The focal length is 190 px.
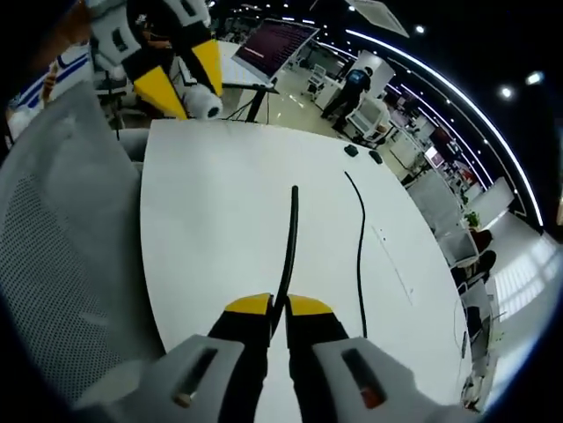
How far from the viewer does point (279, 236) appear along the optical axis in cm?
35.0

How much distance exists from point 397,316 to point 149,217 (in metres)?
0.579

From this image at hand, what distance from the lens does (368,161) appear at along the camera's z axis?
82.4 cm

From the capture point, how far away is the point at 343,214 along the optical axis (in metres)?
0.477

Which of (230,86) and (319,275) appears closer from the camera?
(319,275)

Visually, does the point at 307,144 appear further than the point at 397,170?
No

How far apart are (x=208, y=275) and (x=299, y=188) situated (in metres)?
0.304

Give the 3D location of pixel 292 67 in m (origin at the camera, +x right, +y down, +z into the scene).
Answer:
(0.363, -4.718, 4.648)

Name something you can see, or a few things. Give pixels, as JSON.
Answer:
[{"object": "cable", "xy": [289, 237]}]

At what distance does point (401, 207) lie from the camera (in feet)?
2.316

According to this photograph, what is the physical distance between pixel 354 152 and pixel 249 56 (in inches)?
23.29

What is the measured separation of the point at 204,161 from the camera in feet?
1.245

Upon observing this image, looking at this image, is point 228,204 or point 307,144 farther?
point 307,144

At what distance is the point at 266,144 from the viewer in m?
0.515

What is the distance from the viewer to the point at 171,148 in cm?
36.0

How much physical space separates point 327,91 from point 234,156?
160.60 inches

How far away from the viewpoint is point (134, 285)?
0.195 metres

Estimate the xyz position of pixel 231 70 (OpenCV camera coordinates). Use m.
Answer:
(-0.154, -0.447, 0.438)
